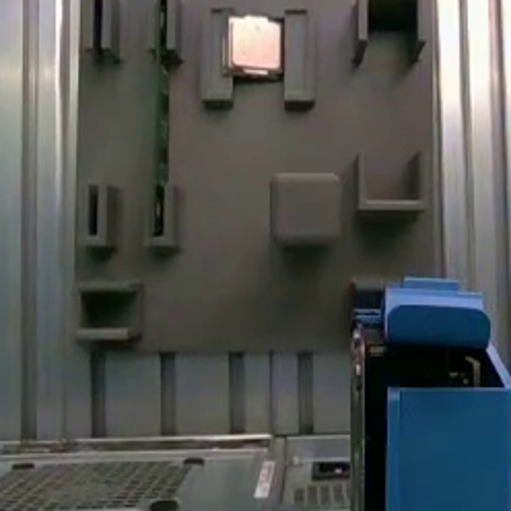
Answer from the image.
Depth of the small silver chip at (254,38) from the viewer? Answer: The depth is 18.4 in.
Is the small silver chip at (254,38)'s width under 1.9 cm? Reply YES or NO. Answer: NO
